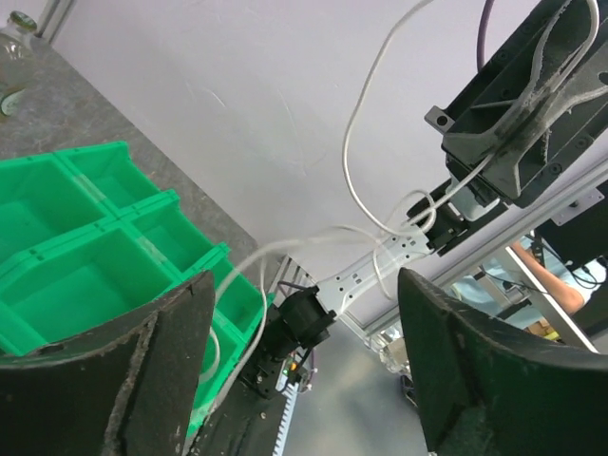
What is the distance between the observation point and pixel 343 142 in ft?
2.638

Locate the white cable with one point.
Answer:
[353, 114]

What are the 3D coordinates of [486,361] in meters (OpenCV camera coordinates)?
(0.035, 0.026, 0.074)

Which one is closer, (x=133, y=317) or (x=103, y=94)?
(x=133, y=317)

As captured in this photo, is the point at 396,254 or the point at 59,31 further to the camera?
the point at 59,31

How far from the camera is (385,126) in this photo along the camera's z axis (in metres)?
0.778

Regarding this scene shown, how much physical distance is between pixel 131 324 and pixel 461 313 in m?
0.083

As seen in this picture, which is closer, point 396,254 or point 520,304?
point 396,254

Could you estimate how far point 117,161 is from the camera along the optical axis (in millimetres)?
624

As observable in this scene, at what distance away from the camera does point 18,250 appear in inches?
17.58

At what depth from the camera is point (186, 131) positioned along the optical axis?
0.845m

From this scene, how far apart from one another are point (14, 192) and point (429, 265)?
2.638ft

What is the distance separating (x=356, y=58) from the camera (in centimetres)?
73.7

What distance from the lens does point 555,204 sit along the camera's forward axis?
0.788 meters

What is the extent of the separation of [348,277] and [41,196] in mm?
445

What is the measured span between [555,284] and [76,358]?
1.126 m

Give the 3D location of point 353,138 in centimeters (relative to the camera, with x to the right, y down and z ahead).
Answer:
(9.4, -19.4, 79.7)

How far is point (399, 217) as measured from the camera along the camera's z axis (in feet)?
2.772
